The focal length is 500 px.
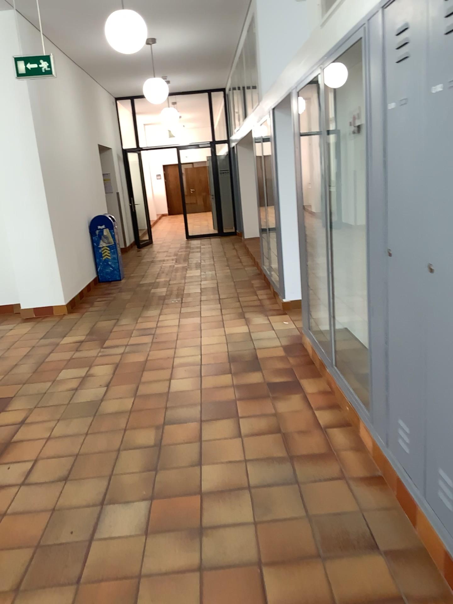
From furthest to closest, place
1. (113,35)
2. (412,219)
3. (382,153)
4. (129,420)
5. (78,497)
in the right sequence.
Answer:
(113,35)
(129,420)
(78,497)
(382,153)
(412,219)

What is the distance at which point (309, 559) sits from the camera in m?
2.06

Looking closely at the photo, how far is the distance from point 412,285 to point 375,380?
2.53ft

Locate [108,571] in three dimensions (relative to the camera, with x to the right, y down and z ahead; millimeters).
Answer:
(-487, 1149, 2094)

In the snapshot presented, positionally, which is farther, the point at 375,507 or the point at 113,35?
the point at 113,35

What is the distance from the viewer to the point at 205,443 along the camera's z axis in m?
3.02

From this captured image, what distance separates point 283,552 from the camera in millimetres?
2115

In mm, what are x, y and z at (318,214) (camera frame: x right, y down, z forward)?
(762, -660, 4113)

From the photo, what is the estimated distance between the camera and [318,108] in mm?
3879

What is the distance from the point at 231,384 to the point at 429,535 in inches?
78.9

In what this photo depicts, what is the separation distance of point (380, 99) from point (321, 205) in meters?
1.97

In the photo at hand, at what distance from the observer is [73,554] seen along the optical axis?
2.20 m

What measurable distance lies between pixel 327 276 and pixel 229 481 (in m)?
2.29

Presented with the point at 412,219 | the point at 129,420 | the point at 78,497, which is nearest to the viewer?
the point at 412,219

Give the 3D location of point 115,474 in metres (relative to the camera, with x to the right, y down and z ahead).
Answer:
(-0.61, 0.99, 2.78)

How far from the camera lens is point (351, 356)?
3.71 metres

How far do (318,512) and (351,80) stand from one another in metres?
2.70

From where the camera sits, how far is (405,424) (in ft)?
7.28

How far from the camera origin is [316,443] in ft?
9.57

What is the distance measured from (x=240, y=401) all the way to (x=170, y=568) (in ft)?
5.10

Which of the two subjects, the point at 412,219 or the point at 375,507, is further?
the point at 375,507

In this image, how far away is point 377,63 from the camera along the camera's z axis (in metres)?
2.12

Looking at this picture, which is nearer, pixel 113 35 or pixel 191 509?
pixel 191 509
